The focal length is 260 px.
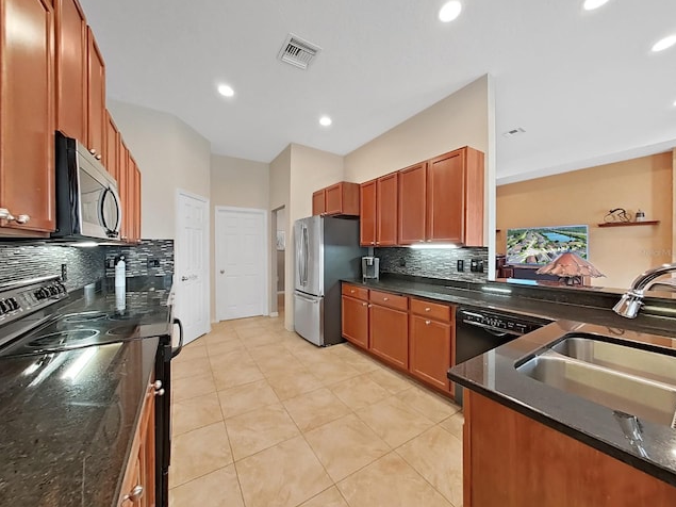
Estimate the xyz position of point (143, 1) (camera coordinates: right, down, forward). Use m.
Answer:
(-1.33, -1.72, 1.80)

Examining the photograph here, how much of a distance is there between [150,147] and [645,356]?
453 centimetres

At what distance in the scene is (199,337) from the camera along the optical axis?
387 cm

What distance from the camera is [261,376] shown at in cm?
273

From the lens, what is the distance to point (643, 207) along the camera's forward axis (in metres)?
4.35

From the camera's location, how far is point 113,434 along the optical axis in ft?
1.99

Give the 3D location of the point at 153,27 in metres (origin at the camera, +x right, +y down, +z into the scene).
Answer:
(-1.41, -1.73, 2.01)

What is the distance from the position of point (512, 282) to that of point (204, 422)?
2.80 metres

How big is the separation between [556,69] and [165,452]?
4156 mm

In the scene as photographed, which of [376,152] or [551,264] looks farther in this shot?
[376,152]

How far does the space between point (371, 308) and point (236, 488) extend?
6.59 ft

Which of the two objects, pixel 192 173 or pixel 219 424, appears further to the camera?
pixel 192 173

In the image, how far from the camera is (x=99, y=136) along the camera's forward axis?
144cm

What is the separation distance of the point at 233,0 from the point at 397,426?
10.6ft

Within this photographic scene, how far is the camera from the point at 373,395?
7.84 ft

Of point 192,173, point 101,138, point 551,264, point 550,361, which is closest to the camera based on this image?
point 550,361

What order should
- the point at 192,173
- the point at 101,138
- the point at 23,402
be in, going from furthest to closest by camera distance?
the point at 192,173, the point at 101,138, the point at 23,402

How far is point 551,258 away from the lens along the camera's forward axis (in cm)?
535

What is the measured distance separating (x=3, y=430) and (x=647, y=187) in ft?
23.3

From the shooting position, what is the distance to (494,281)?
2.49 metres

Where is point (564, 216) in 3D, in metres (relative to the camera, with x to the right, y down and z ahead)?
(4.52, -0.73, 5.24)

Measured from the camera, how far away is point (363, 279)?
11.9 feet

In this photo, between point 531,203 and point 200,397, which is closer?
point 200,397
